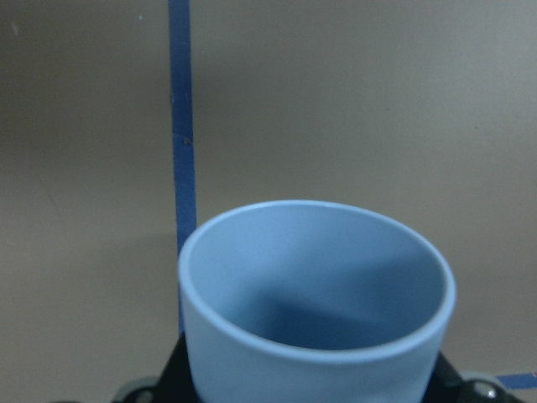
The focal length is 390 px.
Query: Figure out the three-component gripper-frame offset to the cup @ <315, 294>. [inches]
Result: right 0.2 in; up 0.9 in; back 0.3 in
